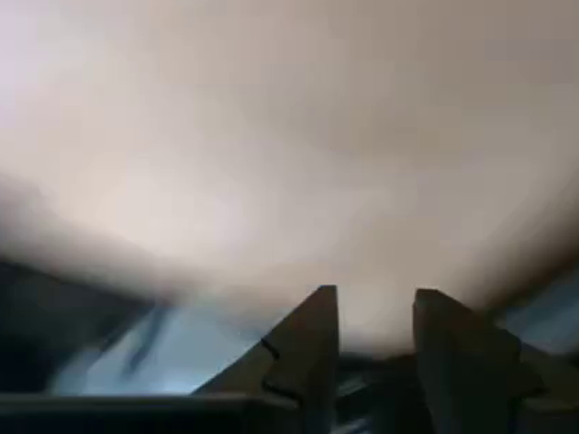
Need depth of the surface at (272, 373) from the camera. 2.5 inches
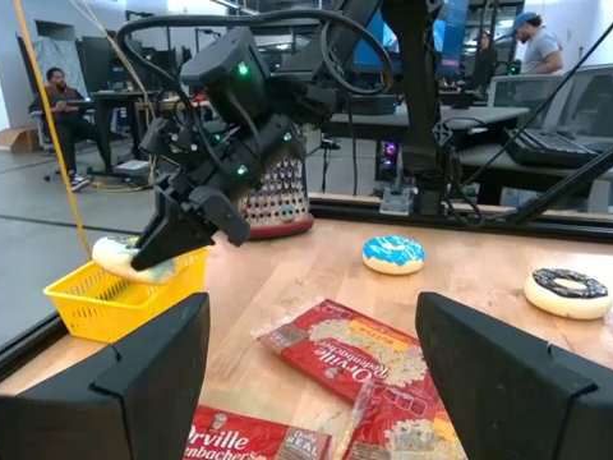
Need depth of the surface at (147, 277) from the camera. 15.1 inches
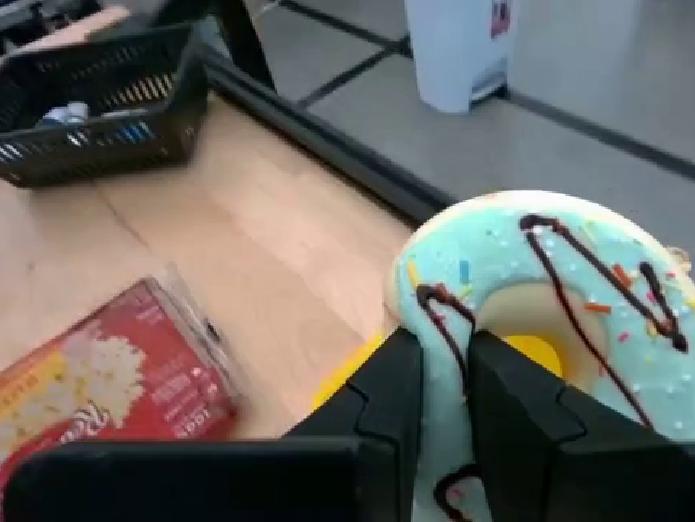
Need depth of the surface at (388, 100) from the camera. 70.9 inches
